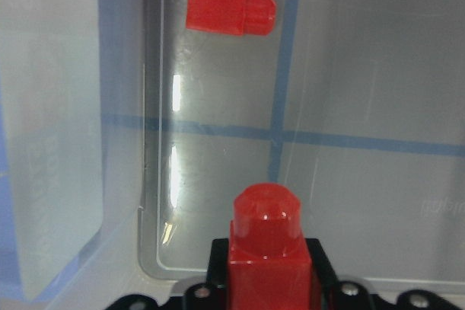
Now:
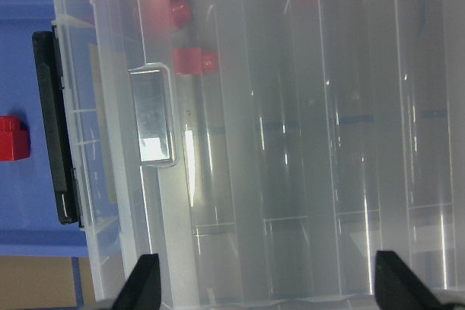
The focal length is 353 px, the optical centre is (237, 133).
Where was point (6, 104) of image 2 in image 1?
out of view
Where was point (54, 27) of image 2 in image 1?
out of view
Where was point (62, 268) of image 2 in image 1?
out of view
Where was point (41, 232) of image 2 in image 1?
out of view
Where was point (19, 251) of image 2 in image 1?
out of view
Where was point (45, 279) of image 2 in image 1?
out of view
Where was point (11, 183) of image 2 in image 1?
out of view
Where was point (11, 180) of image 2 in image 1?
out of view
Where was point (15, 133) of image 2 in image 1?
out of view
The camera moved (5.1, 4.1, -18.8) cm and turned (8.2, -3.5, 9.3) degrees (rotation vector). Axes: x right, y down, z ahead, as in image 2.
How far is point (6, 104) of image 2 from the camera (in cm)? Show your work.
Same point in image 1: out of view, so can't triangulate
Depth ≈ 47.5 cm
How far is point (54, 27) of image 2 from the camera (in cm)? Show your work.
Same point in image 1: out of view, so can't triangulate
Depth ≈ 30.2 cm
